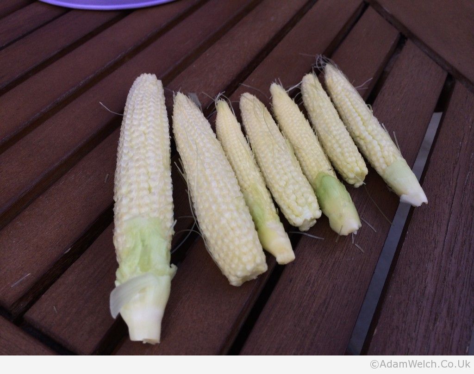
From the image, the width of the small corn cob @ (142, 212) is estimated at 3 centimeters.
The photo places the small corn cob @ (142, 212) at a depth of 19 centimeters.
